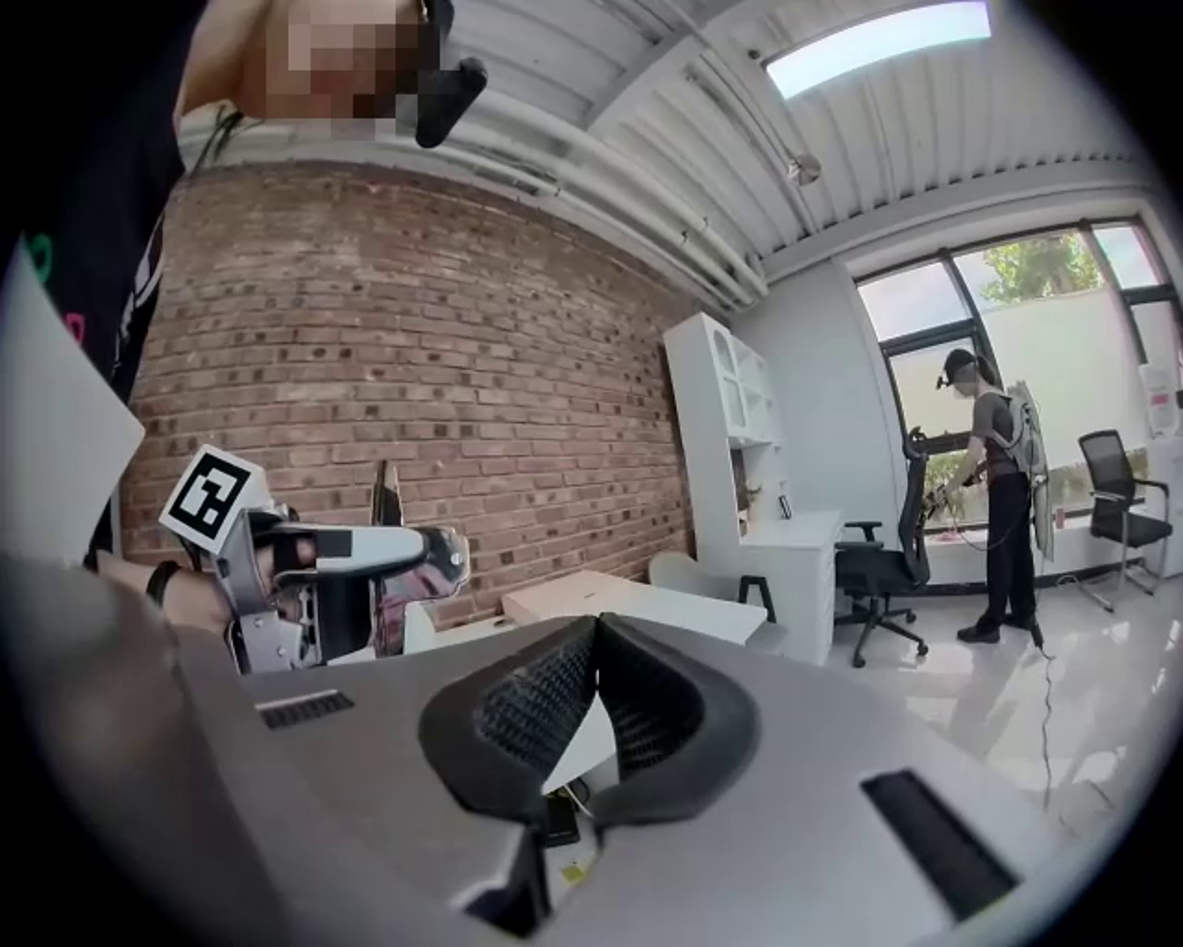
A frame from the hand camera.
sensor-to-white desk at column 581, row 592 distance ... 79 centimeters
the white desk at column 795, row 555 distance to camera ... 100 centimeters
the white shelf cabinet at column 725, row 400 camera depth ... 128 centimeters
